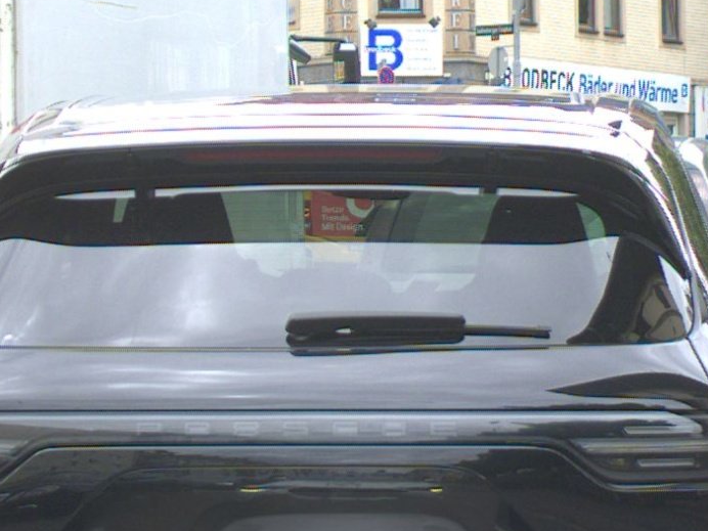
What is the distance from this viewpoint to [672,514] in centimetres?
581

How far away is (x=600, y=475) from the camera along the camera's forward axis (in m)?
5.74

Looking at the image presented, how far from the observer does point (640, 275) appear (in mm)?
6058

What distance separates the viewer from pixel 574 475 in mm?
5734

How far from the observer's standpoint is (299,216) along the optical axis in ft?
19.3

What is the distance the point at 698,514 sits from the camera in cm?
582

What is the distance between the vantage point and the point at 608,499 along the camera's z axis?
230 inches

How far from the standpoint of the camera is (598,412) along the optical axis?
581 centimetres

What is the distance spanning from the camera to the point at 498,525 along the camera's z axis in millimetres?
5721
